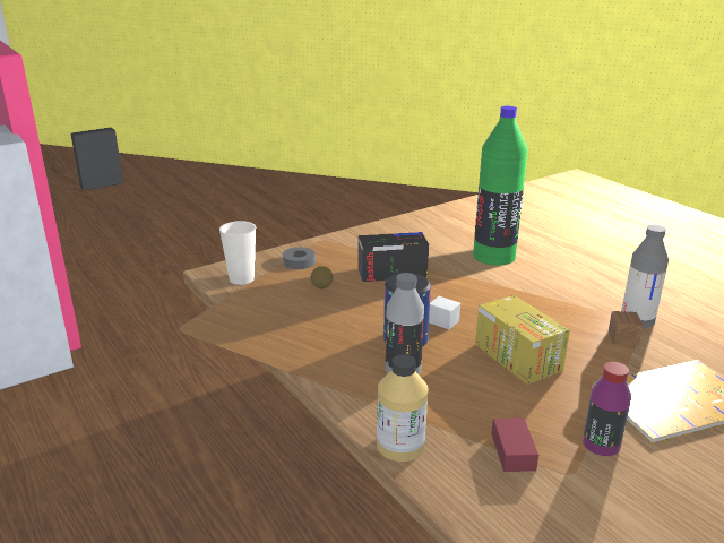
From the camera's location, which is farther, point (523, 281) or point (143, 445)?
point (143, 445)

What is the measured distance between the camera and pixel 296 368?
1106 mm

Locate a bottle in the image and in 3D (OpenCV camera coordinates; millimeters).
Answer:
[402, 411], at (50, 174, 882)

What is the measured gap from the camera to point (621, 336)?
1164mm

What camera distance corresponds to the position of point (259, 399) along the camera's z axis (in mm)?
2345

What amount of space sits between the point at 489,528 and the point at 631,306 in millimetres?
559

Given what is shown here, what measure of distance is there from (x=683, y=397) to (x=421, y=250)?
0.532 meters

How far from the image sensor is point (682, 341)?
1183mm

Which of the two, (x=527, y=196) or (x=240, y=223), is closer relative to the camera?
(x=240, y=223)

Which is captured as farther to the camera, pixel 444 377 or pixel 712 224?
pixel 712 224

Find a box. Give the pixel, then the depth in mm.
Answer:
[515,445], 906 mm

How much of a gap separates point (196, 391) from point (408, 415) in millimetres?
1635

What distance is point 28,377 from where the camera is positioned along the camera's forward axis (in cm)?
242.3

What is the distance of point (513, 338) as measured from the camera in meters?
1.075

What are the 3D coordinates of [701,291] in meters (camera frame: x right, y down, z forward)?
(0.646, 0.038, 1.342)

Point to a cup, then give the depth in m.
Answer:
(239, 250), 1.316 m

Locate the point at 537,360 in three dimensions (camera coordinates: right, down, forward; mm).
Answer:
(263, 133, 1058)

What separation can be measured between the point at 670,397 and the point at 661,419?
0.059 meters

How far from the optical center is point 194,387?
94.68 inches

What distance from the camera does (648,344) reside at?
117.3cm
